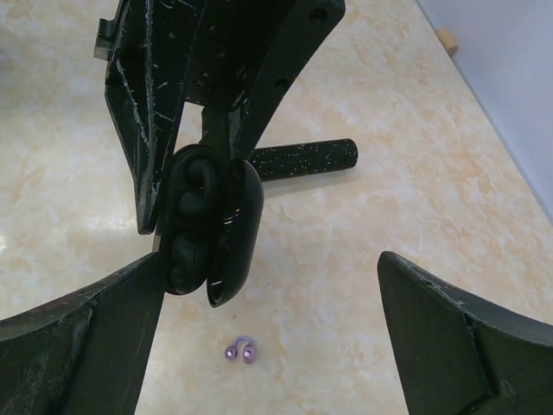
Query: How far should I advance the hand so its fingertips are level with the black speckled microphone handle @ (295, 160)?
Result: roughly 25.4 cm
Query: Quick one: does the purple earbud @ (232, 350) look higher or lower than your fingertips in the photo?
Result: lower
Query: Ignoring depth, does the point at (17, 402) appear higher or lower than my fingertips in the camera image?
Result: lower
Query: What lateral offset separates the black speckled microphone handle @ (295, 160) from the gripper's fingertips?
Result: 2.1 cm right
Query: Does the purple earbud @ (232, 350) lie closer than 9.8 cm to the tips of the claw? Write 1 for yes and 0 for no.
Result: 0
